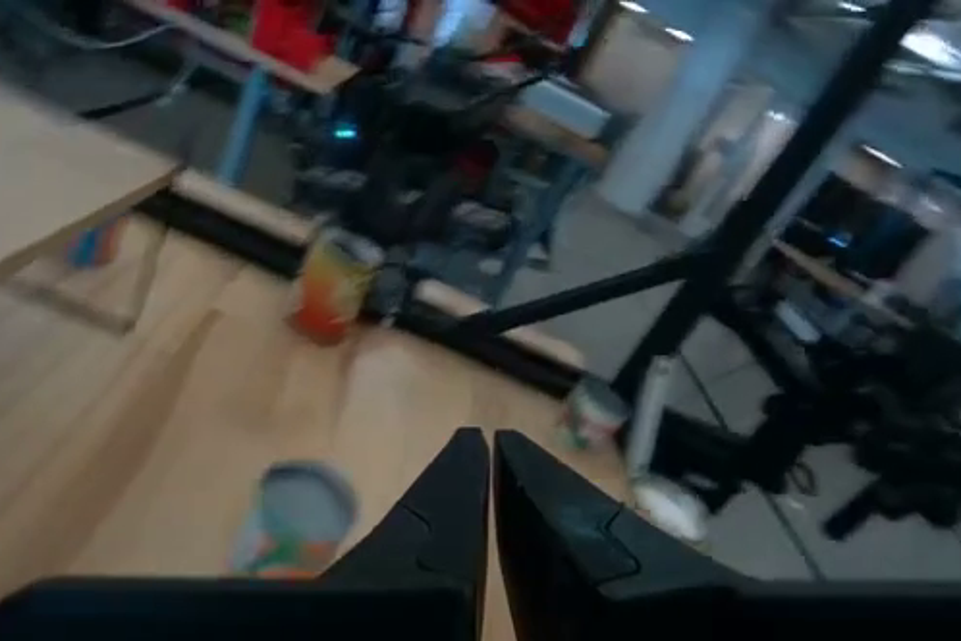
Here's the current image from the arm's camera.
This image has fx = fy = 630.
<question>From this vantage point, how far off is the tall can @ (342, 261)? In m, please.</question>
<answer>around 0.607 m</answer>
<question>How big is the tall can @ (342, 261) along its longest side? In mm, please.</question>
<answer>around 111 mm</answer>
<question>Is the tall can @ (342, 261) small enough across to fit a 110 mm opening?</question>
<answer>yes</answer>
